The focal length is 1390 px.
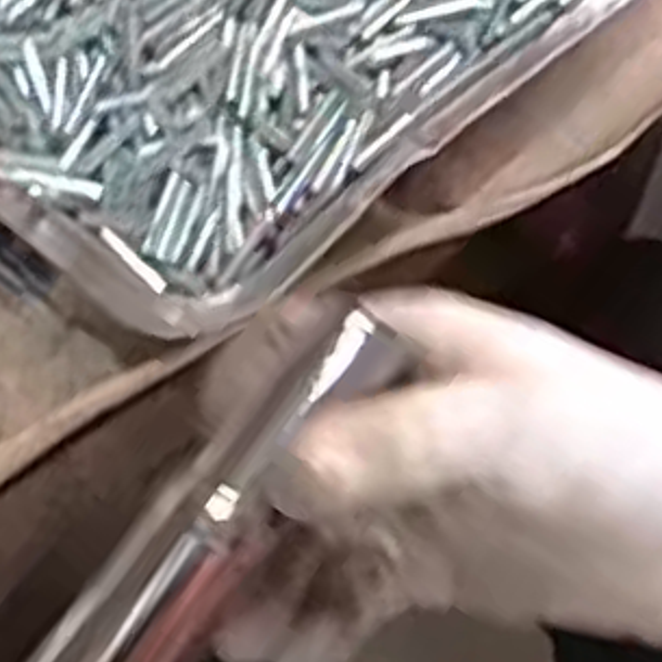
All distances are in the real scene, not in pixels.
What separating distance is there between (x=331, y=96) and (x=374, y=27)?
0.034 metres

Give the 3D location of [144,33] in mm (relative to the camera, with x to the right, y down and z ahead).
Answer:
(-61, -96, 448)

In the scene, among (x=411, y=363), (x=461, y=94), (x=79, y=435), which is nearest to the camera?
(x=411, y=363)

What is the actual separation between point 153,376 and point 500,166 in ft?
0.476

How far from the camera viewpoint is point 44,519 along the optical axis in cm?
41.3

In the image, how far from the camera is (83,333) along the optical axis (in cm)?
43.5

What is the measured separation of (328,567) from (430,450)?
0.047 m

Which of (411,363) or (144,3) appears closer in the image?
(411,363)

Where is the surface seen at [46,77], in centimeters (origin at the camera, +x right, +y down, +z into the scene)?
(-9.2, -8.2, 44.7)

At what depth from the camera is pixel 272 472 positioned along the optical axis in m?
0.297

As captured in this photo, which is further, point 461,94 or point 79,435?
point 461,94

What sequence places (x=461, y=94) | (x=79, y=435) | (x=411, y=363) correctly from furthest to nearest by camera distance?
(x=461, y=94)
(x=79, y=435)
(x=411, y=363)

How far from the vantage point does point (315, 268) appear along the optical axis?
1.439 feet

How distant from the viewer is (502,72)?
1.511 feet

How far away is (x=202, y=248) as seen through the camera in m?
0.428

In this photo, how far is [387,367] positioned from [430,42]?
17.2 cm

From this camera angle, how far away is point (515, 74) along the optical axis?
46.1 cm

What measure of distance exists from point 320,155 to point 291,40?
4.4 centimetres

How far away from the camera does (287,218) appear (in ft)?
1.426

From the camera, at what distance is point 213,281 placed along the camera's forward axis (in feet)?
1.394

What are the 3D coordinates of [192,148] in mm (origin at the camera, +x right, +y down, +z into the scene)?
(-44, -58, 437)

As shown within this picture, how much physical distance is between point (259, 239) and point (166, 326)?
0.044 metres
